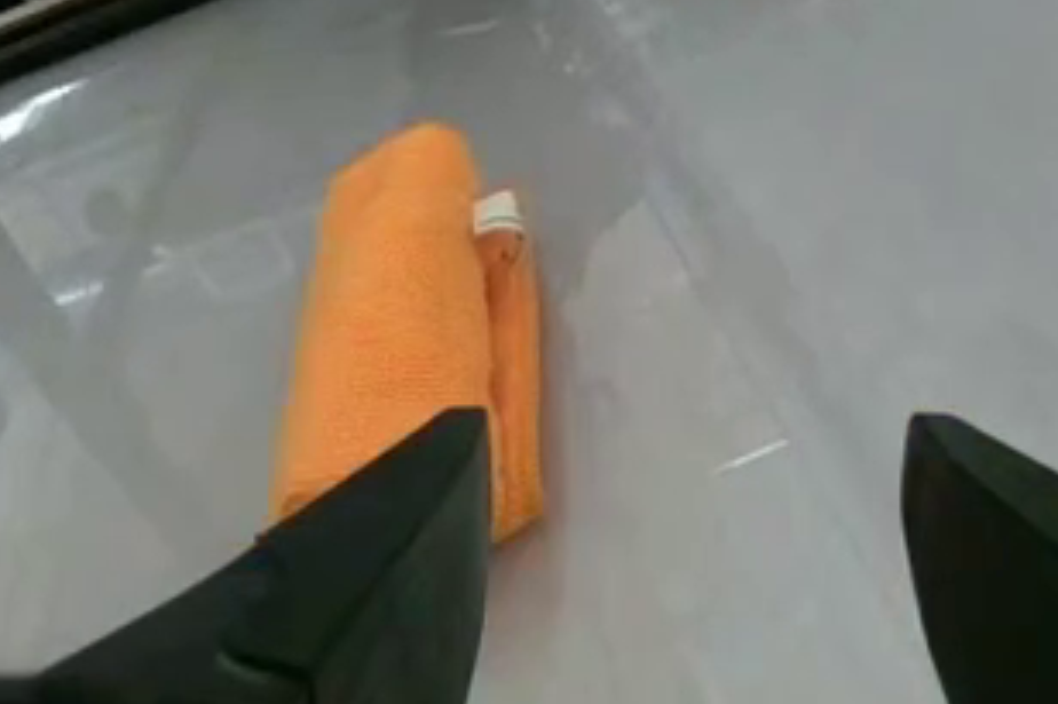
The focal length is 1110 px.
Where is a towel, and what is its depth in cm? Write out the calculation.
Pixel: (417, 317)
Edge pixels: (305, 315), (537, 340)
Apparent size = √((537 − 305)² + (340 − 315)²) = 233 px
Physical size ≈ 6.4 cm
Distance = focal length × physical size / apparent size = 1110 × 6.4 / 233 = 30.5 cm
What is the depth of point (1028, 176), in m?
0.33
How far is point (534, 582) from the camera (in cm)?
26.7
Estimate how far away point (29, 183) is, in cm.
57.2
